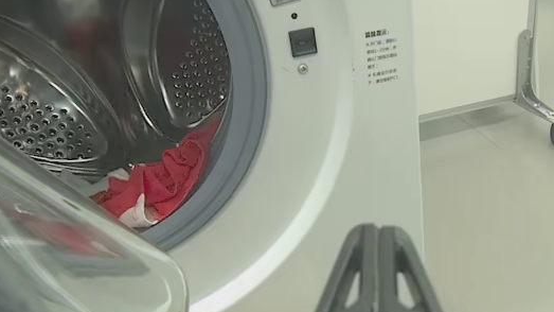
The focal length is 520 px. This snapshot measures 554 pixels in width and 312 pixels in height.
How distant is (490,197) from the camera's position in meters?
0.995

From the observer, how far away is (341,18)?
1.402ft

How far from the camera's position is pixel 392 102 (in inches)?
18.21

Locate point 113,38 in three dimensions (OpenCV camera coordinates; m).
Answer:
(-0.192, -0.140, 0.676)

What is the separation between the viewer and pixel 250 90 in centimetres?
44.9

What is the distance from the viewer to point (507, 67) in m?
1.190

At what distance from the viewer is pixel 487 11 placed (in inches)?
43.69

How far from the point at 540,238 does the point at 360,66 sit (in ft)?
2.036

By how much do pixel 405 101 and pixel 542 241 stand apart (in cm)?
55.9

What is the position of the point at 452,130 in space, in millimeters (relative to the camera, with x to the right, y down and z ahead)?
(447, -67, 1277)

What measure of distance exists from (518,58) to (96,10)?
37.20 inches

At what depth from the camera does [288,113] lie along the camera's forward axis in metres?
0.468

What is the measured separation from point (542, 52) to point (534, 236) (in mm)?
1049

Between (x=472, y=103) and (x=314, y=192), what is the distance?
870mm

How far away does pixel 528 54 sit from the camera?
3.878ft

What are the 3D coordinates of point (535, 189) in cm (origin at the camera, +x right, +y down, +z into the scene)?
(52.8, 6.7, 99.4)

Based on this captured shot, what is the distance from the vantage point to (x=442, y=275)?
0.828 m
